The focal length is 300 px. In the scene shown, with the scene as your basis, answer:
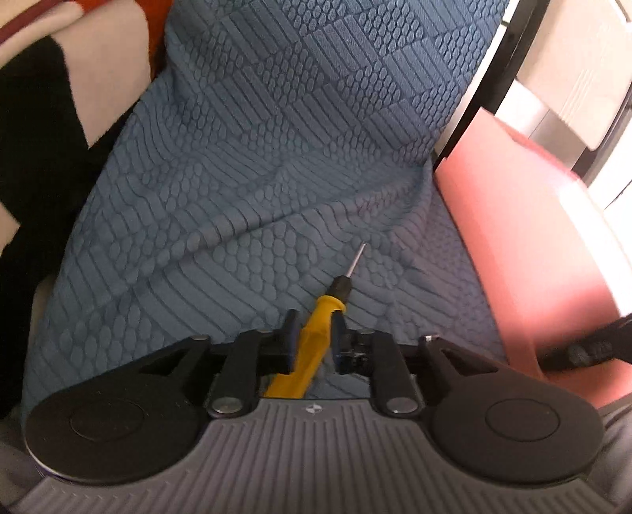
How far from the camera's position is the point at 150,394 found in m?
0.057

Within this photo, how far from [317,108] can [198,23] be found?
0.164 metres

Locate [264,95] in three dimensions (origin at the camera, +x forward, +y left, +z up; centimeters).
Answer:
(28.6, 5.6, 16.6)

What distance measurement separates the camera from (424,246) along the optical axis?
10.65 inches

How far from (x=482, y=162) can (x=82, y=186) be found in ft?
1.267

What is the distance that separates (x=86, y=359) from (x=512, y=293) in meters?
0.338

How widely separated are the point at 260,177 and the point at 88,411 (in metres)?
0.236

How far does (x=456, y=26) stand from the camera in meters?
0.229

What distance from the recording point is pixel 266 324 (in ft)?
0.584

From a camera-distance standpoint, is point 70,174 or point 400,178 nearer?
point 70,174

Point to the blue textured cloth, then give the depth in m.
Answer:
(257, 166), 0.265 m

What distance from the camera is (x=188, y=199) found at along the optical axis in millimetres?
217

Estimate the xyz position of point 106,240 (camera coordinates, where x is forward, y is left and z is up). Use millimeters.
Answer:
(170, 147, 7)

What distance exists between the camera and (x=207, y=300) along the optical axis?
0.175 m

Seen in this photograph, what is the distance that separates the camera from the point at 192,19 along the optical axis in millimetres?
207

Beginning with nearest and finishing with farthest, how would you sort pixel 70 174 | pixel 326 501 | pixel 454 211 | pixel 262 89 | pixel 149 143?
pixel 326 501 → pixel 70 174 → pixel 149 143 → pixel 262 89 → pixel 454 211

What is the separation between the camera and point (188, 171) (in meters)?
0.233

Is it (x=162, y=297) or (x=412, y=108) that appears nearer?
(x=162, y=297)

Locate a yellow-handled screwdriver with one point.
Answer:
(316, 336)
